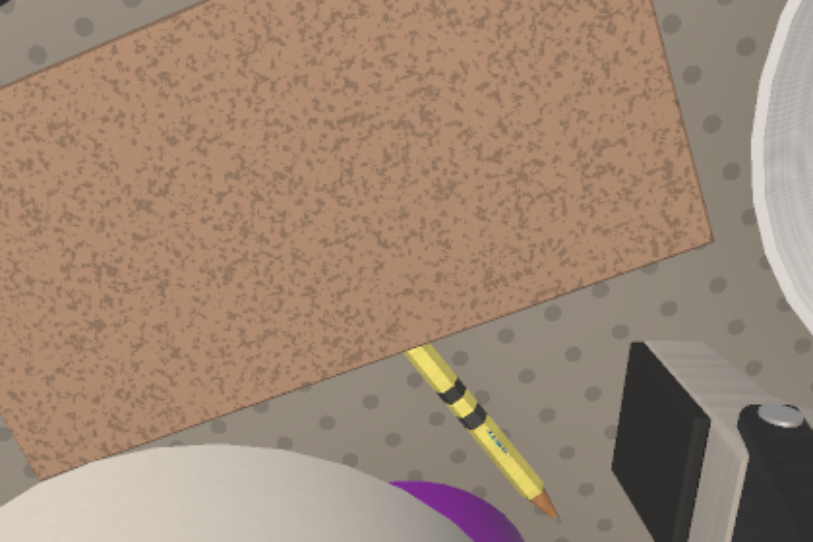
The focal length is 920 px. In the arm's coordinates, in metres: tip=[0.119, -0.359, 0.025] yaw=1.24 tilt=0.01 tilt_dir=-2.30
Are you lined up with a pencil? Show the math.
Pencil: at (481, 426)
Going straight down, the gripper lands at: (268, 259)
Error right in the picture ≈ 0.063 m
Error up in the picture ≈ -0.072 m
Picture right, in the arm's axes = (cos(yaw), sin(yaw)) = (cos(1.24), sin(1.24)) = (0.325, 0.946)
Picture up, in the arm's axes = (-sin(yaw), cos(yaw)) = (-0.946, 0.325)
Move = error right * picture right + error up * picture up = 0.063 * (0.325, 0.946) + (-0.072) * (-0.946, 0.325) = (0.089, 0.036) m
New position = tip + move = (0.119, -0.359) + (0.089, 0.036) = (0.208, -0.323) m
Distance to move = sqrt(0.089^2 + 0.036^2) = 0.096 m
Lined up (within 0.02 m)? 0.096 >= 0.02, so no
